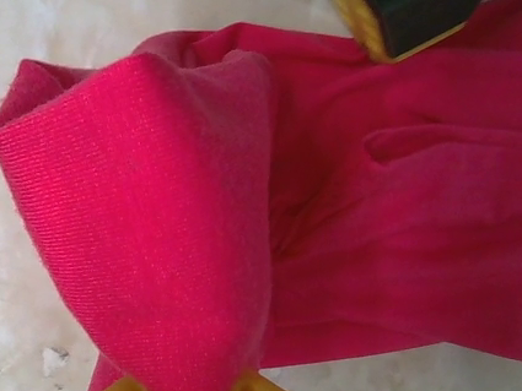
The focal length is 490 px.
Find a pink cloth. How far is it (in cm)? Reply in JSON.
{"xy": [432, 205], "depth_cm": 23.6}
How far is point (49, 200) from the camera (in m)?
0.062
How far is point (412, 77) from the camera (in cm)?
22.8
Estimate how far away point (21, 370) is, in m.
0.239
